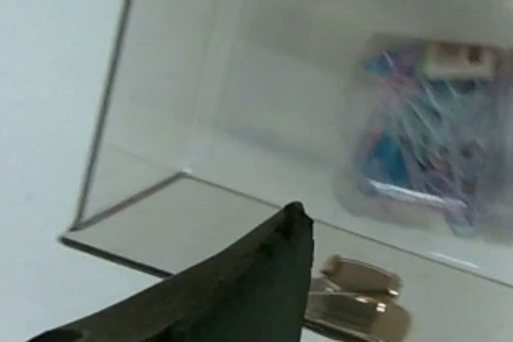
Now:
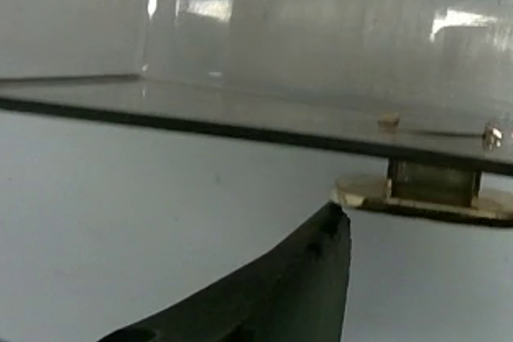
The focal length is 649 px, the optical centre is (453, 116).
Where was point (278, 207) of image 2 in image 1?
hidden
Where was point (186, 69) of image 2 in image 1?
[225, 142]
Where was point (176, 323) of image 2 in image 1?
on the gripper
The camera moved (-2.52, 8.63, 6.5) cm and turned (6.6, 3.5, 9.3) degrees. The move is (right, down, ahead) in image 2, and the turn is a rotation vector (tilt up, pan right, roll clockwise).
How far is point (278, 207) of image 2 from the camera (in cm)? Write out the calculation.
Match in image 1: hidden, so can't triangulate
Estimated depth ≈ 24.3 cm
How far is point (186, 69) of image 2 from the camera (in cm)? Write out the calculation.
Match in image 1: (225, 142)
Lens distortion: small
Without the rotation = (225, 142) rotated by (-6.6, -3.5, -9.3) degrees = (190, 260)
Disparity in y = 260 - 69 = 191 px
Pixels from centre = 260 - 116 = 144 px
Depth = (focal length * move down - pixels from centre * move ahead) / disparity = (649 * 8.63 - 144 * 6.5) / 191 = (5600.87 - 936) / 191 = 4664.87 / 191 = 24.4 cm
